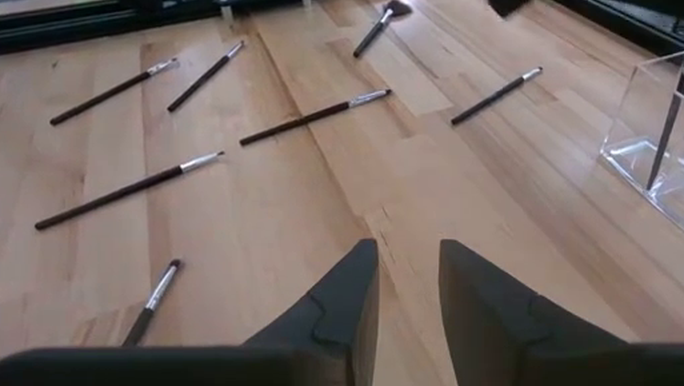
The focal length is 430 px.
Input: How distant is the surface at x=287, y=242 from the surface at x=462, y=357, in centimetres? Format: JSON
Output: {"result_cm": 21.9}
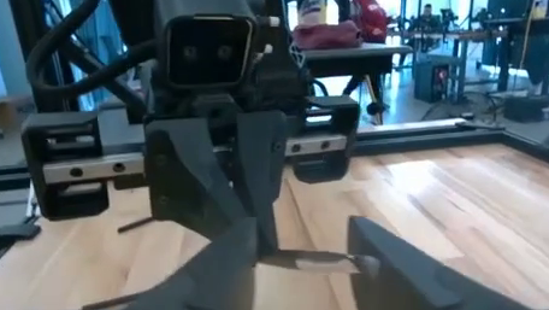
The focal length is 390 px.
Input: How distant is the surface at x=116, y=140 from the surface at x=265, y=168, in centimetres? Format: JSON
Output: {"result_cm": 8.6}
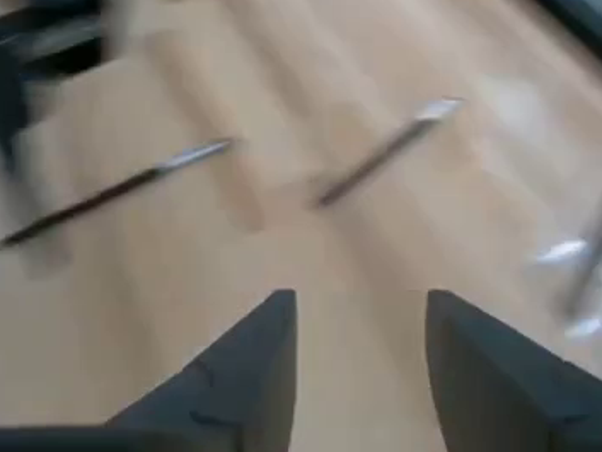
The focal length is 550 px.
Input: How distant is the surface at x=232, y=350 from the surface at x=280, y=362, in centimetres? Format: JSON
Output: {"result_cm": 0.7}
